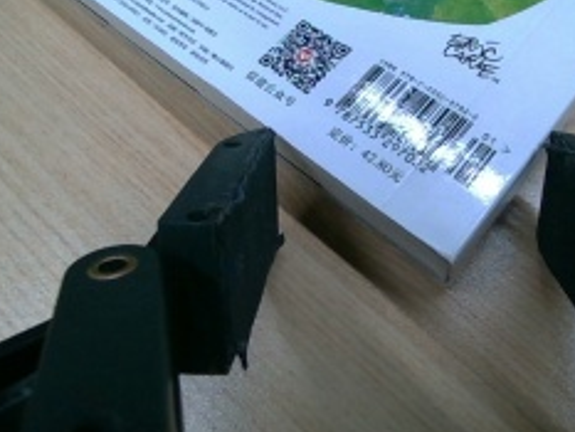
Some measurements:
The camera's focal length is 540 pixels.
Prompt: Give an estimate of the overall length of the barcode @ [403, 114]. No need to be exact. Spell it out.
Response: Three centimetres.

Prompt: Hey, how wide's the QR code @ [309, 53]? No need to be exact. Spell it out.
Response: One centimetre.

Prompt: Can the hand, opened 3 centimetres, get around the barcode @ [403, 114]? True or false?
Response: True.

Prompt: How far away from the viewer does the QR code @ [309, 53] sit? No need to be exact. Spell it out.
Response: Ten centimetres.

